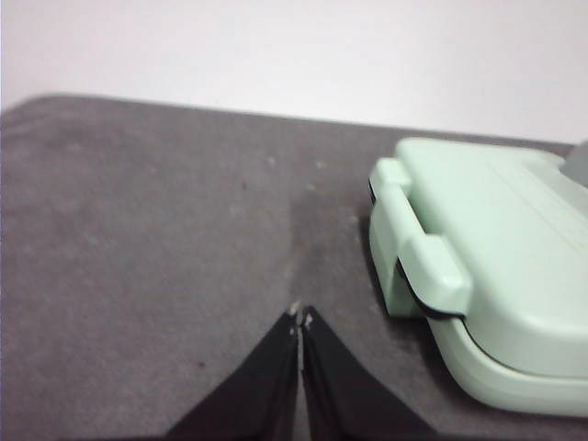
Query: Quick one: depth of the point at [528, 228]?
Result: 26.6 cm
Query: How far is the point at [69, 384] from me, looking through this camera?
Result: 23.4 cm
Query: Checking: how far is the point at [69, 384] from the point at [177, 121]?
Result: 46.2 cm
Query: Nearer to camera: the point at [420, 413], or the point at [177, 121]?
Result: The point at [420, 413]
Query: What distance separates the point at [257, 251] from the camera?
Result: 36.3 cm
Query: How far off is the point at [528, 228] from the point at [257, 251]?
Result: 20.8 cm
